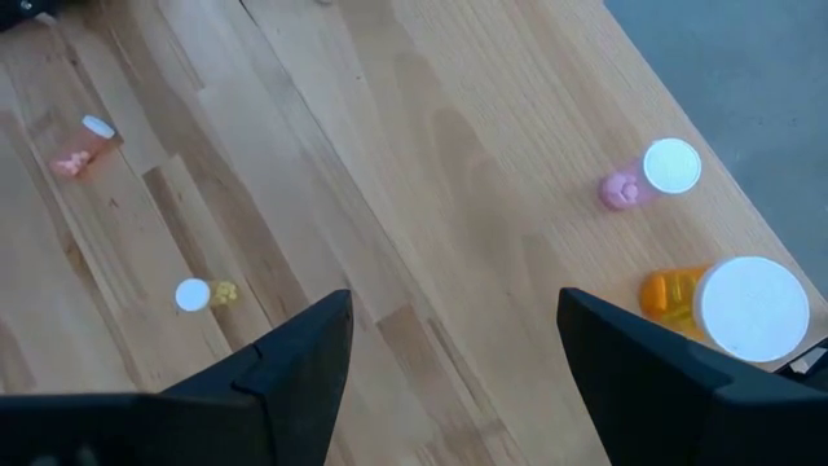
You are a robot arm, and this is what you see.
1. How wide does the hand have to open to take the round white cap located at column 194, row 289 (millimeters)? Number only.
29
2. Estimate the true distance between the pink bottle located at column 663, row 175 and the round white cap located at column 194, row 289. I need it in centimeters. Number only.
35
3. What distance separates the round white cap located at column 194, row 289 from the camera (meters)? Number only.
0.35
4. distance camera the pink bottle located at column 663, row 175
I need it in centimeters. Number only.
19
